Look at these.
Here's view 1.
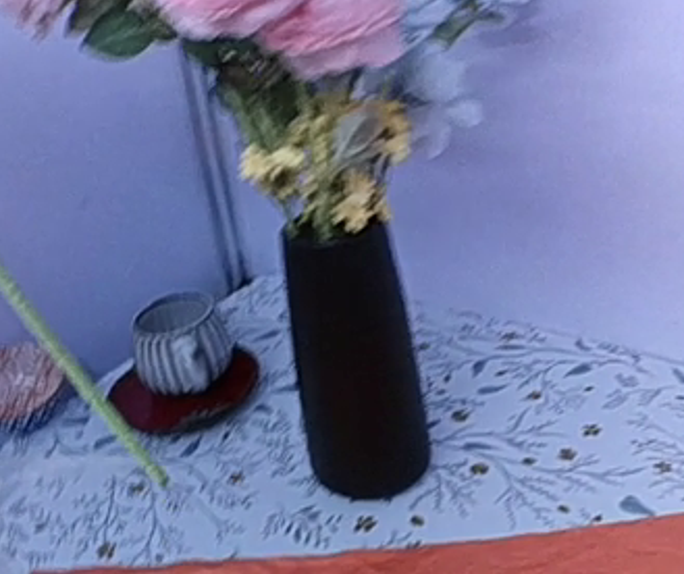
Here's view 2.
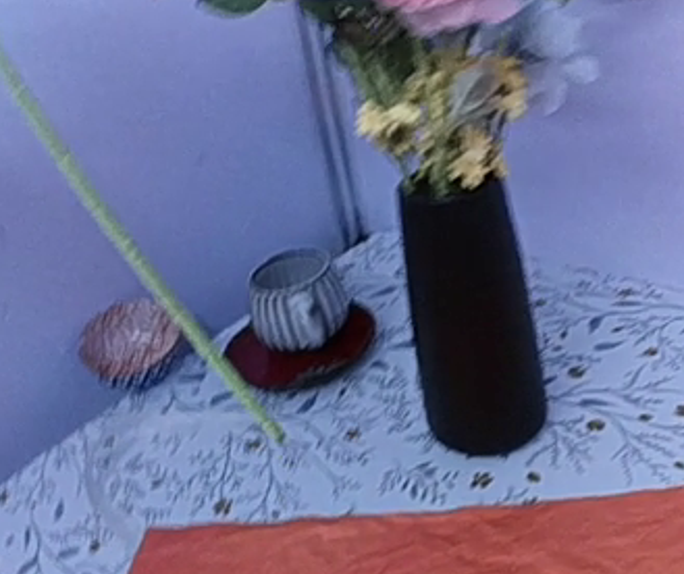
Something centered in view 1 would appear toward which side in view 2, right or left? right
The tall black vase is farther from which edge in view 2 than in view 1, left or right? left
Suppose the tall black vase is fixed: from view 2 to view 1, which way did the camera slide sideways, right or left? right
